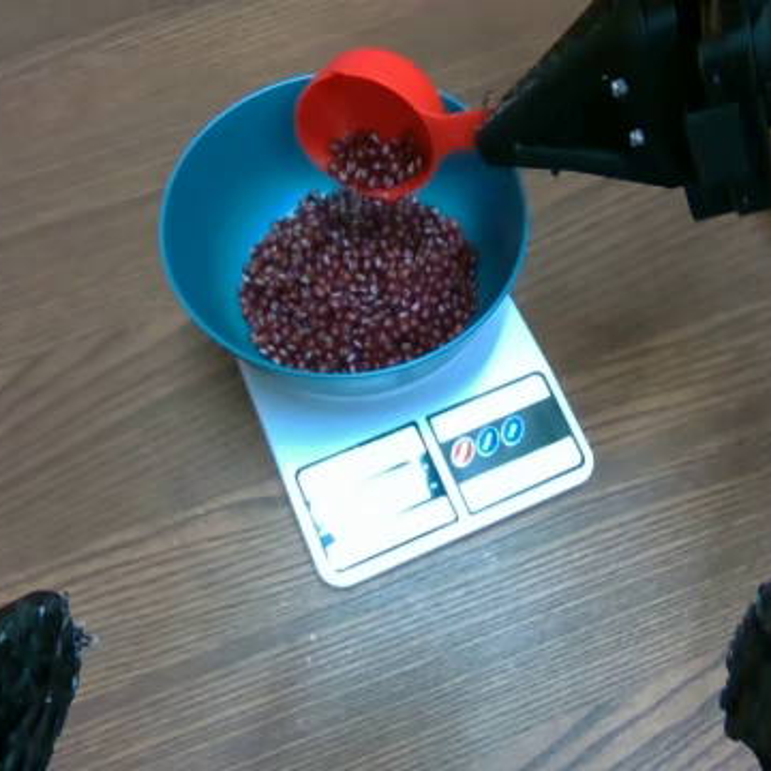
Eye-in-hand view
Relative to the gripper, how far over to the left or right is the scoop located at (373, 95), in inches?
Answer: left: 0.7
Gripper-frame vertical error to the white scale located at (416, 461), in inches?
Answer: down: 4.7
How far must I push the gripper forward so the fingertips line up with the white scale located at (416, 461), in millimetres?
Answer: 233
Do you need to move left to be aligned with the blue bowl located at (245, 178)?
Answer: yes
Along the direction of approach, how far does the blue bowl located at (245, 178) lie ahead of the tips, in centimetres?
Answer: 30.1
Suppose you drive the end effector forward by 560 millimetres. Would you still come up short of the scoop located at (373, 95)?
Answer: no
